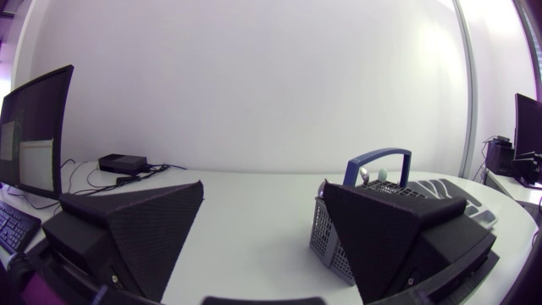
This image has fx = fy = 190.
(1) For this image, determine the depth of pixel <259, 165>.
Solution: Around 81.6cm.
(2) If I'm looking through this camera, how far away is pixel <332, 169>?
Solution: That's 81.9cm.
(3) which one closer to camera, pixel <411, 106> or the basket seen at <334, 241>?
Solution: It looks like the basket seen at <334, 241> is nearer.
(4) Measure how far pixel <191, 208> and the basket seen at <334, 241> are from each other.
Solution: They're about 28.0cm apart.
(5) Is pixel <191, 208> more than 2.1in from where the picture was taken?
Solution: Yes.
